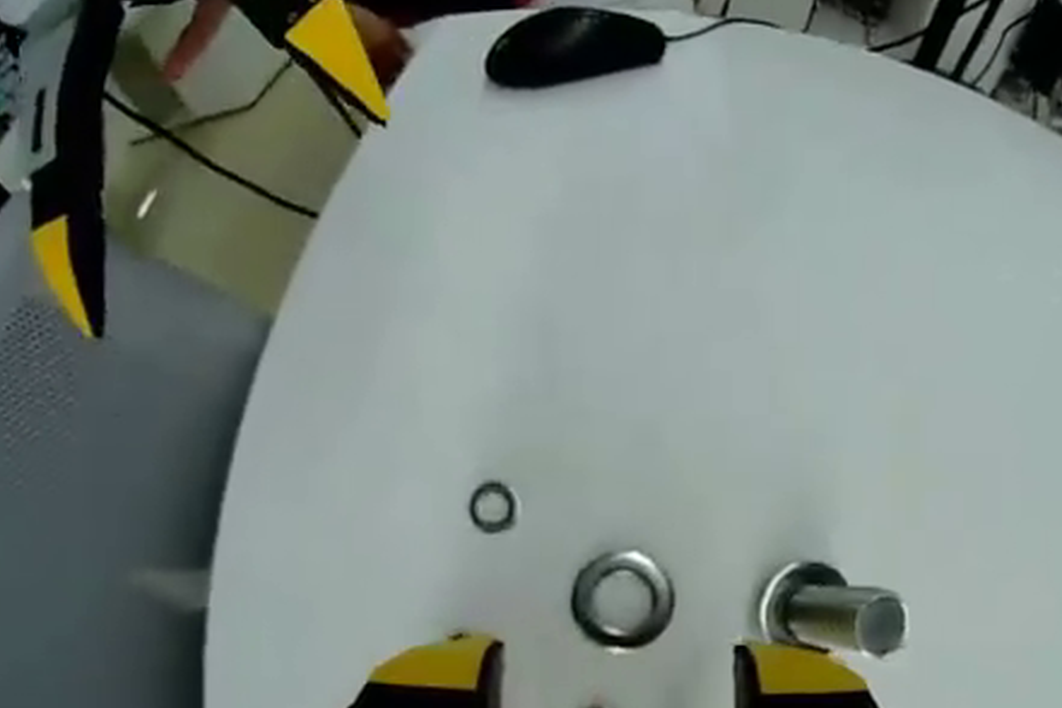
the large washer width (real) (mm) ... 36
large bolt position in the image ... [832, 617]
